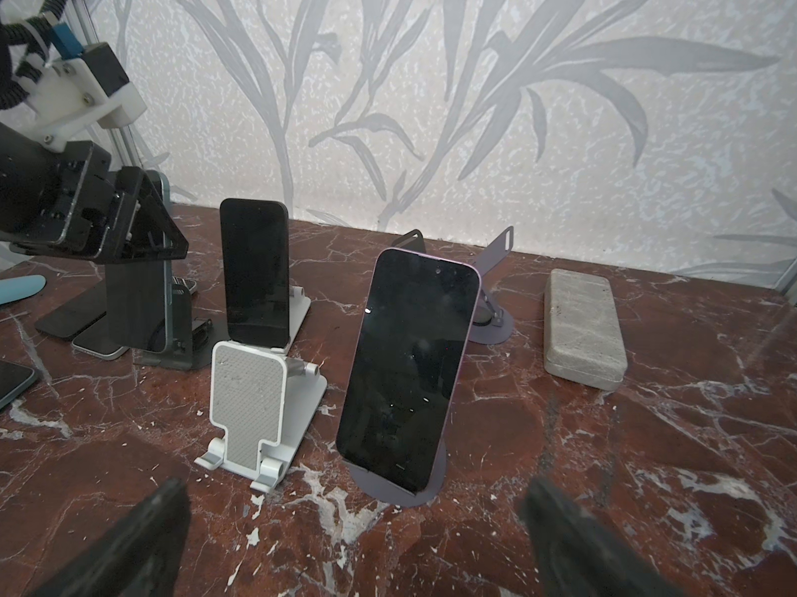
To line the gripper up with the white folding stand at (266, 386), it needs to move 2.6 inches to the left.
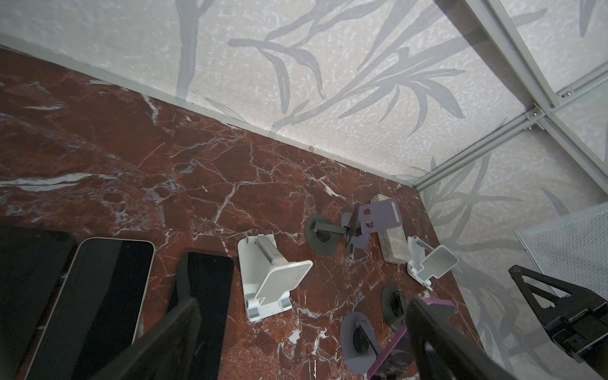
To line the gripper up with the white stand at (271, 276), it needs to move 1.4 inches to the left.
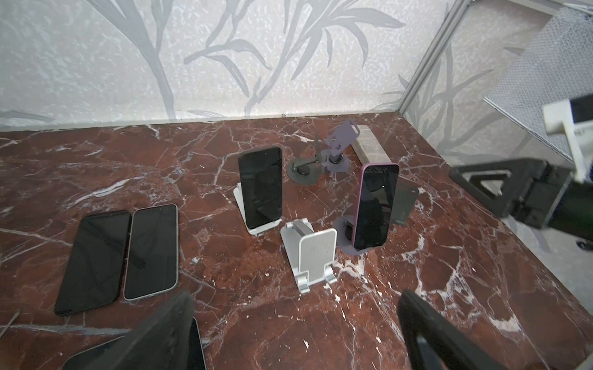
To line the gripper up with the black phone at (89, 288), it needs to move 11.6 inches to the left.
